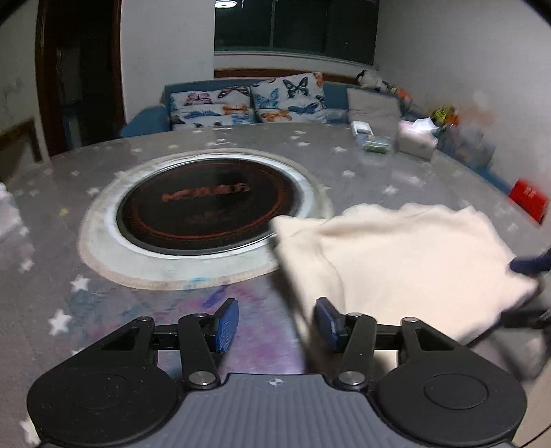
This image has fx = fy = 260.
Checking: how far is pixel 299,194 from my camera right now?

31.8 centimeters

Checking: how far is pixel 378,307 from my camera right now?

16.1 centimeters

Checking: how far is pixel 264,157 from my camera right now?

41.3 centimeters

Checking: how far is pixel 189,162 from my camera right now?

39.4 centimeters

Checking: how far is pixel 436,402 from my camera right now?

4.4 centimeters

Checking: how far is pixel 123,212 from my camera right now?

27.5 centimeters

